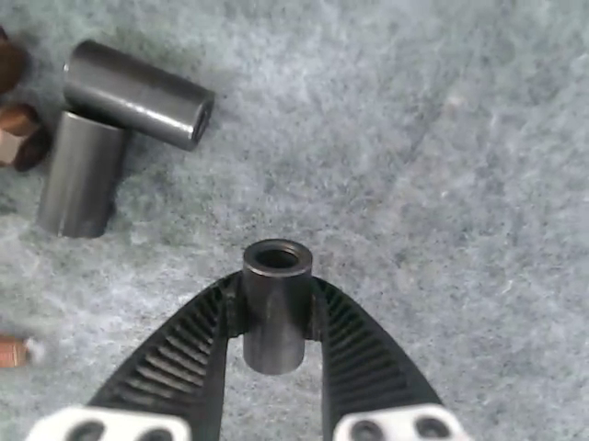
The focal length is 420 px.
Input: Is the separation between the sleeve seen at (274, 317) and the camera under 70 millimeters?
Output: Nope
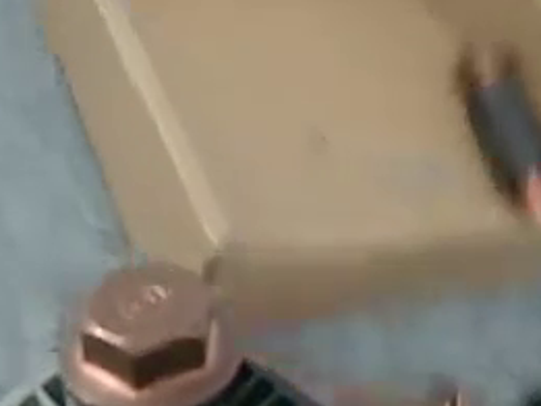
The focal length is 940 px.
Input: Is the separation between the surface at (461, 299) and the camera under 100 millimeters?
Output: Nope
